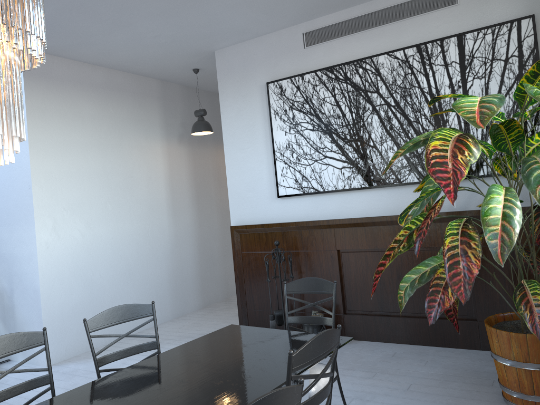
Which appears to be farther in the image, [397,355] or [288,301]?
[288,301]

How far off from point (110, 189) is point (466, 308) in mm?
4117

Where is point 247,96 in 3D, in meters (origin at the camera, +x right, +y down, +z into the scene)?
(-0.26, -0.99, 5.34)

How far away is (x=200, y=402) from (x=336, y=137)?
3.30 metres

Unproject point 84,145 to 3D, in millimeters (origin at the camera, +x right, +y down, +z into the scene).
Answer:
(-2152, -447, 5424)

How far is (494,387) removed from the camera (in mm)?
3317

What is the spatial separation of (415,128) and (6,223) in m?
4.40

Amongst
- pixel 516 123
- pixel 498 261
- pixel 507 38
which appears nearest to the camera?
pixel 498 261

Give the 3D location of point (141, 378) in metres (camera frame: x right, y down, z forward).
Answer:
(-0.61, 0.92, 2.21)

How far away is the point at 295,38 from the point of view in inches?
196

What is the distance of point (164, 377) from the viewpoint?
219 cm

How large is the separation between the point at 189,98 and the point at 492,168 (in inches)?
199

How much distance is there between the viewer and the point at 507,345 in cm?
291

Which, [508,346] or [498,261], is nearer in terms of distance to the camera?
[498,261]

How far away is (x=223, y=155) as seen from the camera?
7647mm

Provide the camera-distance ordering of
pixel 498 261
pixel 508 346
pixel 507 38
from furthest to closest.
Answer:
pixel 507 38, pixel 508 346, pixel 498 261

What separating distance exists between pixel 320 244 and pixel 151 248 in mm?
2451

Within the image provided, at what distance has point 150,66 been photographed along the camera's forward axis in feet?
19.4

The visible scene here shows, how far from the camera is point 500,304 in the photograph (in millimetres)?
3966

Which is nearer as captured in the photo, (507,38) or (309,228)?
(507,38)

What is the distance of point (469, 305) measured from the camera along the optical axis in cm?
414

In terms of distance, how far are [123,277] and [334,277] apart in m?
2.62

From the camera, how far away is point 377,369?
3.86 meters
